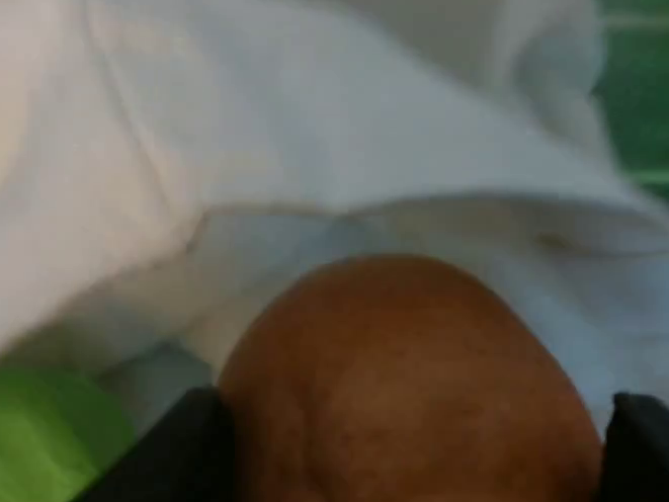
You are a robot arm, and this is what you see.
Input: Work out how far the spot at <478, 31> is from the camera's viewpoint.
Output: About 23 cm.
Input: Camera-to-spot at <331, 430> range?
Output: About 10 cm.
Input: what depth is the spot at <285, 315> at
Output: About 12 cm.
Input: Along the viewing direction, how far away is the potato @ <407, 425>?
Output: About 10 cm.
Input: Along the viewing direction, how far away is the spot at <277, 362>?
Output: About 11 cm.
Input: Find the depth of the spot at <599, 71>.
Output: About 24 cm.
